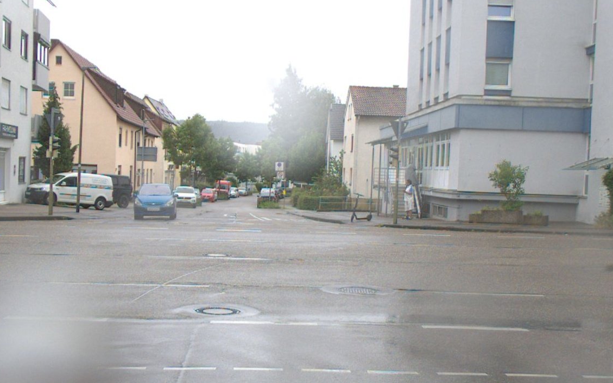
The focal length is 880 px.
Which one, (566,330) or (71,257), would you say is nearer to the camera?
(566,330)

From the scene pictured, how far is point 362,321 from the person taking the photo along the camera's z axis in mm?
12473

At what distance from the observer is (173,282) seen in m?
16.2

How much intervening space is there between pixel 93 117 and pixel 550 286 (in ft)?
173

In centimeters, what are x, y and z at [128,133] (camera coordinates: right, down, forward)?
(-1467, -457, 7201)

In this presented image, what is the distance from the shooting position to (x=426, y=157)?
152ft

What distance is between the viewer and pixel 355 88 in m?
78.5

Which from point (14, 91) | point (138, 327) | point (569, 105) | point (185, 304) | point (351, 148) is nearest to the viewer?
point (138, 327)

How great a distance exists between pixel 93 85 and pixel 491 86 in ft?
118

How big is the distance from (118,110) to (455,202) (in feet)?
119

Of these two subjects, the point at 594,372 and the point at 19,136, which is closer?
the point at 594,372

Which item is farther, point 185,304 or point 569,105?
point 569,105

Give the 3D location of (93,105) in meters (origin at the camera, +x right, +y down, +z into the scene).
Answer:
(-15.94, -6.15, 64.95)

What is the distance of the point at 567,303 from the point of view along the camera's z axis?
14.8 metres

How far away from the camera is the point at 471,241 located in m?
25.8

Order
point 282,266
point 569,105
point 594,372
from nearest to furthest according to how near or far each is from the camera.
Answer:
point 594,372
point 282,266
point 569,105

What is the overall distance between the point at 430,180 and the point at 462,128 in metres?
7.23

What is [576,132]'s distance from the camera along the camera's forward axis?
38.1 m

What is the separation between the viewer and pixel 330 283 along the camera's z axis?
1612cm

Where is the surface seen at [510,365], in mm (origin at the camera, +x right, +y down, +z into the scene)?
(2169, 1777, 9454)

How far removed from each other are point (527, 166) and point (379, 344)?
28782mm

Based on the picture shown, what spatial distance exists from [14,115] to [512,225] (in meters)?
24.8

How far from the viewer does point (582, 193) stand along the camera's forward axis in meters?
38.1
